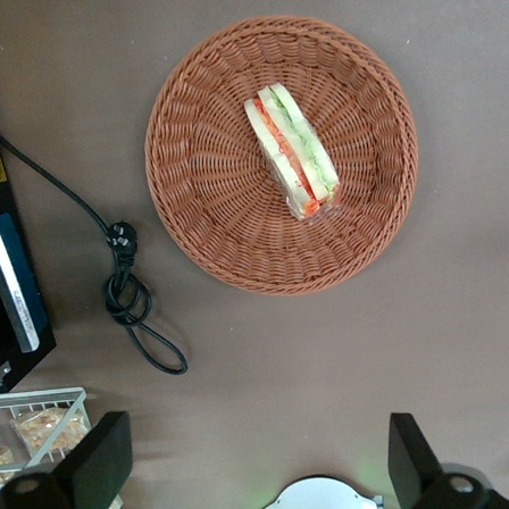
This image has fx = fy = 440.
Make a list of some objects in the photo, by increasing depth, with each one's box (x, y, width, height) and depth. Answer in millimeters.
wrapped sandwich: [244, 83, 95, 136], 415 mm
brown wicker basket: [145, 16, 273, 278], 525 mm
packaged bread: [10, 407, 80, 47], 626 mm

